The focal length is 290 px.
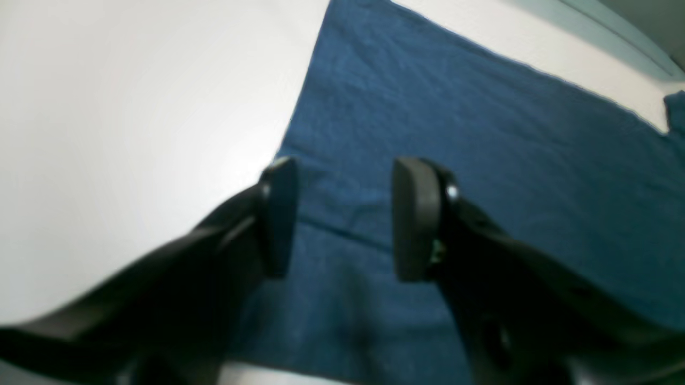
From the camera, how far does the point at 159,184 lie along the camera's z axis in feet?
0.602

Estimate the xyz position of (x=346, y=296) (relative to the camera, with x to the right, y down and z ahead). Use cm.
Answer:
(-0.1, 6.3, 18.3)

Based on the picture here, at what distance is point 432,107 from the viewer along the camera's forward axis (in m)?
0.263

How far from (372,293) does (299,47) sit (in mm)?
211

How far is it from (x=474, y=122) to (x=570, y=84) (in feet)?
0.532

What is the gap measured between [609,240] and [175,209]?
1.145 ft

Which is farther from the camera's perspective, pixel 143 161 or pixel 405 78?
pixel 405 78

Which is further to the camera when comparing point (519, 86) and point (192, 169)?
point (519, 86)

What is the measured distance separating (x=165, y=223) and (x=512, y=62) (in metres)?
0.363

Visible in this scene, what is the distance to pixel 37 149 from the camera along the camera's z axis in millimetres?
174

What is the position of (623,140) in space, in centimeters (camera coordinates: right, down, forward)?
(30.2, -6.1, 31.5)

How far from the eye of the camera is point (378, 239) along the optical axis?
0.661ft

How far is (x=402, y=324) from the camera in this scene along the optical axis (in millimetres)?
186

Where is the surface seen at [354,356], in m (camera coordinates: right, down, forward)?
(0.004, 0.095, 0.172)

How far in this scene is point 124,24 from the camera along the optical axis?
0.716ft

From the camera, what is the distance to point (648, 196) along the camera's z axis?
0.291 m

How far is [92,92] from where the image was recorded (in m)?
0.194

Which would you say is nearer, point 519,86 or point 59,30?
point 59,30

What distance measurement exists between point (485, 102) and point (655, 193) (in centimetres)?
20.4

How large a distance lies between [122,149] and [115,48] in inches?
3.35

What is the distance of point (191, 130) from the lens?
0.661 ft
